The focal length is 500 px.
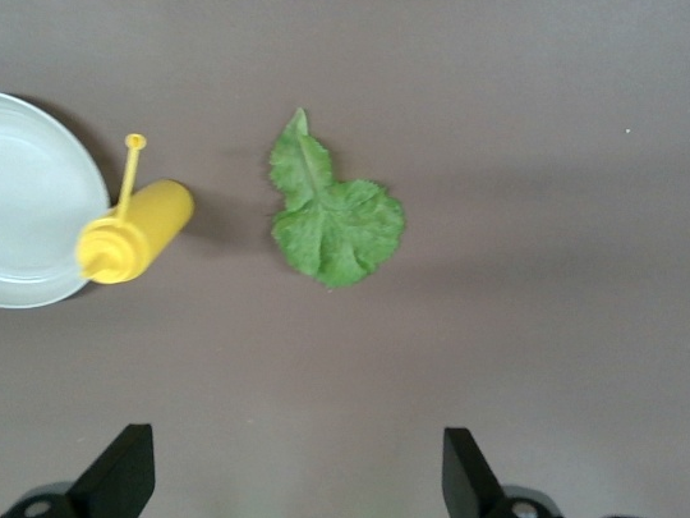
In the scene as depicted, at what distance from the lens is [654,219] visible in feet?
1.640

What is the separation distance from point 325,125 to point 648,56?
297 millimetres

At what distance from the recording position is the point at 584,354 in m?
0.551

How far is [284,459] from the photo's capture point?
1.888 feet

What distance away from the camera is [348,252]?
1.580 ft

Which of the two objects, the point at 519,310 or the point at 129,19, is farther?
the point at 519,310

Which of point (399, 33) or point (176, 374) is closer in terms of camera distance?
point (399, 33)

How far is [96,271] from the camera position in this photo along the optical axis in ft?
1.050

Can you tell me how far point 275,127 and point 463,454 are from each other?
1.218 ft

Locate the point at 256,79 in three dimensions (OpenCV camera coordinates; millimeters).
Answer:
(-78, -157, 430)

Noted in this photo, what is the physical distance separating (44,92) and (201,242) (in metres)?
0.186

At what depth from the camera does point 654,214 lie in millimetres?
498

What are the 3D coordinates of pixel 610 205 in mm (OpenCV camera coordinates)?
(262, -53, 492)

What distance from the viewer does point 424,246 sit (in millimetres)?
494

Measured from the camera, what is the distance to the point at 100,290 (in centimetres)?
48.9

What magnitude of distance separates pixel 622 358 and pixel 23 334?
0.647m

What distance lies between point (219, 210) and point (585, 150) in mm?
353

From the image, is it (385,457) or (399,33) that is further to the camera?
(385,457)

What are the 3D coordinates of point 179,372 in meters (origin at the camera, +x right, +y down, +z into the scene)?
(-0.178, 0.122, 0.527)

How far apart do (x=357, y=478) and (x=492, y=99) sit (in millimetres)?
449

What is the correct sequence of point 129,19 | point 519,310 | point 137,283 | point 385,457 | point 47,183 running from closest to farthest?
point 129,19, point 47,183, point 137,283, point 519,310, point 385,457

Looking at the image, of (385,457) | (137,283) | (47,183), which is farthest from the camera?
(385,457)

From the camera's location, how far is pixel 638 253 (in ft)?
1.681
